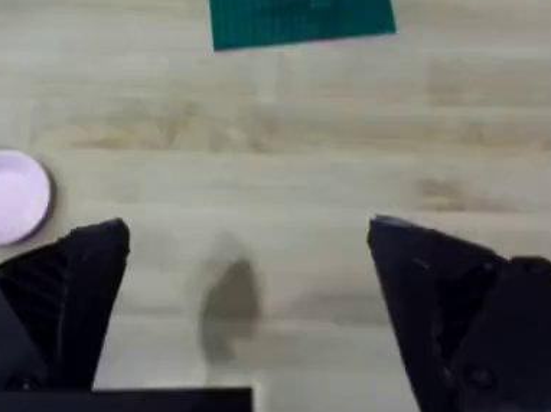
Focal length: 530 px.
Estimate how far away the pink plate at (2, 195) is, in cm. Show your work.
Actual size: about 7.7 cm
Opposite edges: (2, 151), (2, 244)
Size in pixels = 244 - 151 = 93 px
Distance = focal length * actual size / size in pixels = 530 * 7.7 / 93 = 43.9 cm
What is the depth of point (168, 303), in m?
0.410
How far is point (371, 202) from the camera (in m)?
0.423
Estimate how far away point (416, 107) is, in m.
0.443
